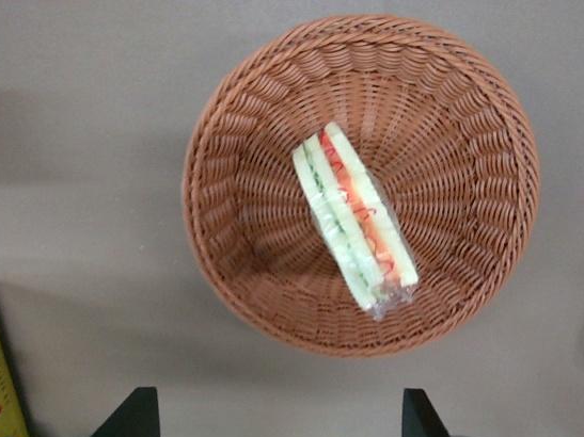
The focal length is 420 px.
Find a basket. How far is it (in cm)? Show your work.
Position in the image: (451, 140)
Opposite edges: (183, 185), (538, 185)
Size in pixels = 538 - 183 = 355 px
Real size ≈ 28.5 cm
Distance = focal length × real size / size in pixels = 420 × 28.5 / 355 = 33.7 cm
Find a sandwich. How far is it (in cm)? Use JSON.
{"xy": [354, 219], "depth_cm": 30.6}
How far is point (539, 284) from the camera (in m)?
0.428
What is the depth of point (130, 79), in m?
0.356
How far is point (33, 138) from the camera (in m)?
0.378
